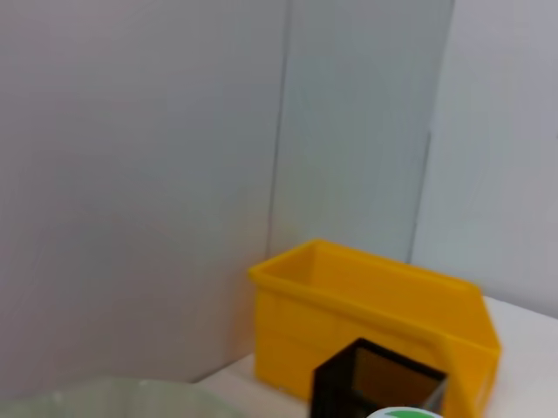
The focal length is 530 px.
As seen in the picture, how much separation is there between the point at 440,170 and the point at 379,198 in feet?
0.53

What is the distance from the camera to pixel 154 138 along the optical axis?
1.359ft

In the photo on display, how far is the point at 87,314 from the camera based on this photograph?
407 millimetres

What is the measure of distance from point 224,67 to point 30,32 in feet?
0.56

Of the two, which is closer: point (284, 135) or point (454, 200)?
point (284, 135)

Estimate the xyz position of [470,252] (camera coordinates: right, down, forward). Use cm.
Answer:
(32.1, 6.8, 87.1)

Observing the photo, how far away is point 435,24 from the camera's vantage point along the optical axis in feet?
2.56

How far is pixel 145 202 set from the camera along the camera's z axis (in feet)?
1.39

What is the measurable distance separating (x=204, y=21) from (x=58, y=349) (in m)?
0.28

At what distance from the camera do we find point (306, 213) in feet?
2.03

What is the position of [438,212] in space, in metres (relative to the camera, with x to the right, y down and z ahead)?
(0.275, 0.001, 0.885)

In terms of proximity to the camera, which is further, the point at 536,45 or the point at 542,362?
the point at 536,45

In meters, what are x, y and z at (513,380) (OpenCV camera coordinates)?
(0.265, 0.188, 0.593)

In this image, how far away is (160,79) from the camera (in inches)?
15.95

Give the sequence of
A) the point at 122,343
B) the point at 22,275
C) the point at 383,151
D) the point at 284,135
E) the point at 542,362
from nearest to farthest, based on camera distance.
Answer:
the point at 22,275
the point at 122,343
the point at 284,135
the point at 542,362
the point at 383,151

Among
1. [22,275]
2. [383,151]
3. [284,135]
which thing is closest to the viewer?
[22,275]

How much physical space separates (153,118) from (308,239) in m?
0.28

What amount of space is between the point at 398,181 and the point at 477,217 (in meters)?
0.15

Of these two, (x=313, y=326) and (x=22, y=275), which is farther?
(x=313, y=326)

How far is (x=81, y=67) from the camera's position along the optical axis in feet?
1.16

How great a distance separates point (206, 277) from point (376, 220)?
13.95 inches

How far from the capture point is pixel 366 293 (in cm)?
58.7

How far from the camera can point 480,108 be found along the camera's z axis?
82.0 cm
